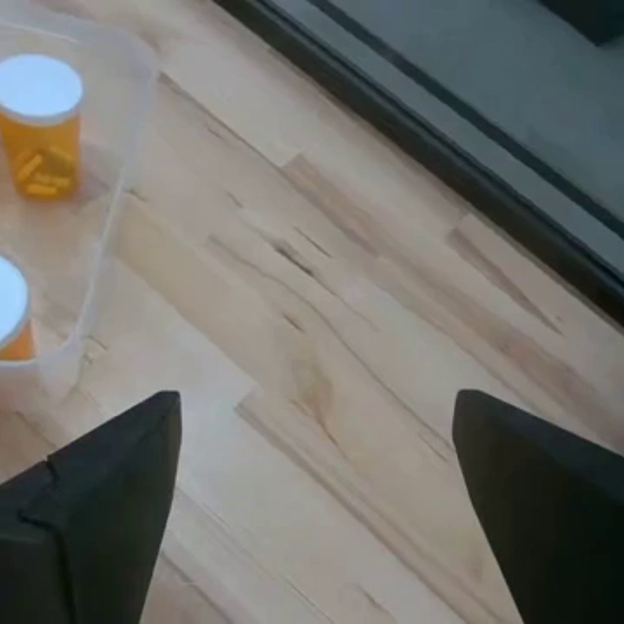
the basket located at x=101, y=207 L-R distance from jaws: 11.0 centimetres left
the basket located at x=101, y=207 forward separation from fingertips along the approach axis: 24.5 centimetres
